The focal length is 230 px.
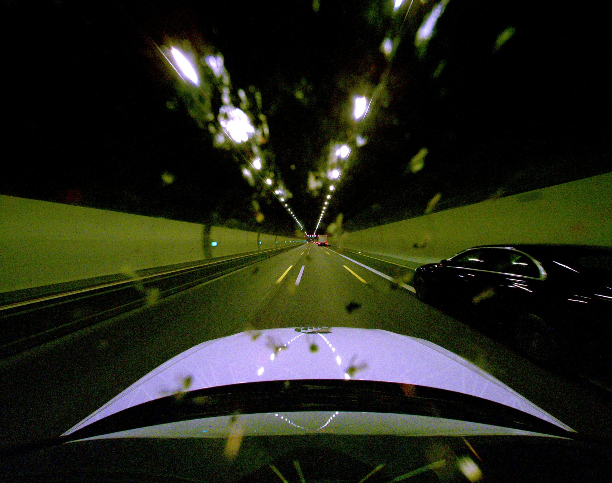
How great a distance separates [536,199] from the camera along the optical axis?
713cm

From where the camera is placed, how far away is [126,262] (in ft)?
38.3

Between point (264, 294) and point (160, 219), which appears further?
point (160, 219)

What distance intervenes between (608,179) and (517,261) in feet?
16.1

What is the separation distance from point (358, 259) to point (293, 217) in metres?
38.7

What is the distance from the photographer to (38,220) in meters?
8.03

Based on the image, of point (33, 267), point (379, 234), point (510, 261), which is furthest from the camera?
point (379, 234)

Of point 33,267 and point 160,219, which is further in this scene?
point 160,219

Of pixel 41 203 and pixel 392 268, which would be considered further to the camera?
pixel 392 268

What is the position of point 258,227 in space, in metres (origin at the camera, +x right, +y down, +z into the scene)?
(-8.68, -2.06, 38.22)

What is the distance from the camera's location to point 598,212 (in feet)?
18.7

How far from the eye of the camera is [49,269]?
27.1 feet

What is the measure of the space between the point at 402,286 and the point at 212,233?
758 inches

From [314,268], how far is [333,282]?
4.46m

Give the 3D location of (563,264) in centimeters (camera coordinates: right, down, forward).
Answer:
(301, 28, 272)

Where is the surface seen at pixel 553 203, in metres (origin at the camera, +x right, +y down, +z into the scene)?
(7.11, -1.06, 6.69)

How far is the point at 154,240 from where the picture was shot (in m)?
14.0

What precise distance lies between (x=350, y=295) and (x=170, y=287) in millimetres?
5313

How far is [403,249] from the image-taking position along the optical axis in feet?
58.5

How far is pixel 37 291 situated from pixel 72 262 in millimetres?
2198

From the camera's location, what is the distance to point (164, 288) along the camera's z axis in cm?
658

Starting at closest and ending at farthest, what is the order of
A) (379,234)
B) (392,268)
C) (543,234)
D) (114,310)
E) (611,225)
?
(114,310), (611,225), (543,234), (392,268), (379,234)

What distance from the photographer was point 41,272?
8018mm
